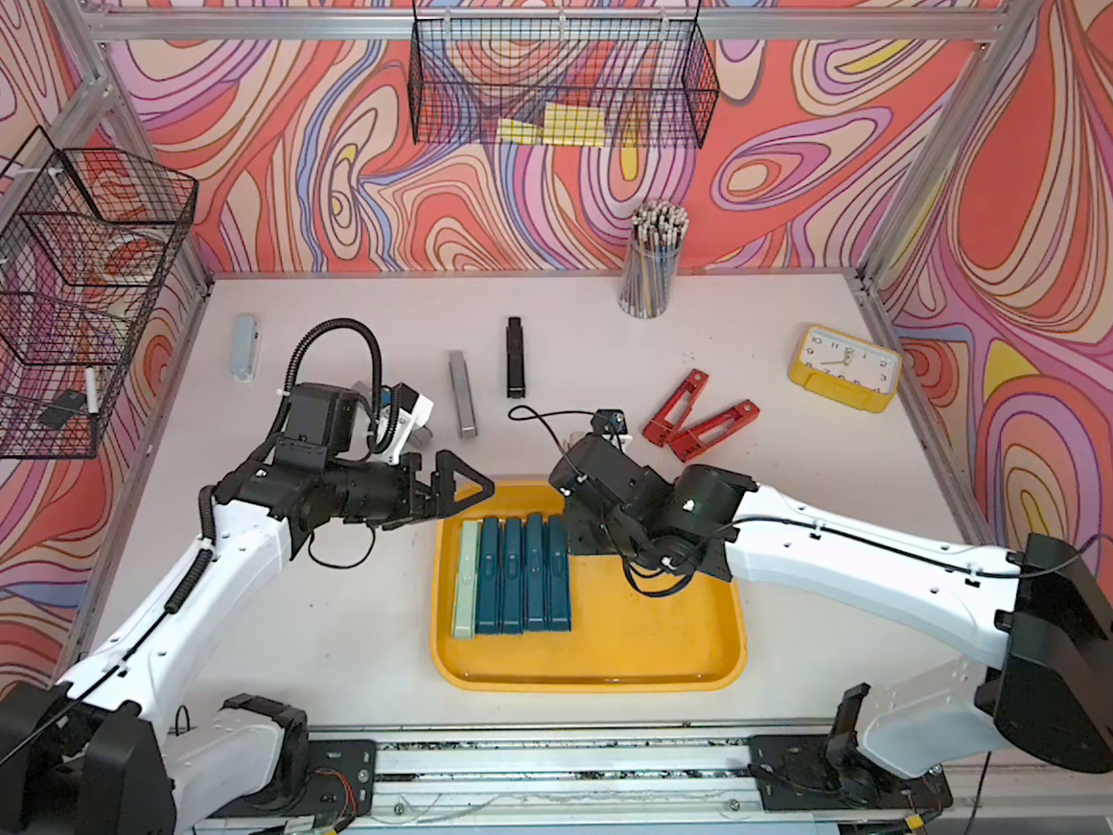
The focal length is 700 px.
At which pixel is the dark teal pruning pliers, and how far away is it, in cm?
(488, 533), 89.9 cm
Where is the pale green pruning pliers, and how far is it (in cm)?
(468, 535), 89.9 cm
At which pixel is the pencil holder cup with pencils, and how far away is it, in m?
(660, 228), 1.038 m
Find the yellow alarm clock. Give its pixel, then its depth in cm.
(837, 366), 107.1 cm
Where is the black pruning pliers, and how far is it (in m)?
(516, 390), 1.045 m
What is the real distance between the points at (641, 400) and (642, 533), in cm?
47.4
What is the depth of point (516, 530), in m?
0.898
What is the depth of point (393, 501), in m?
0.701
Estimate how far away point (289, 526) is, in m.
0.566
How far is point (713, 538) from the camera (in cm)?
53.4
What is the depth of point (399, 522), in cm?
70.5
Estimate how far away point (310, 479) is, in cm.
59.4
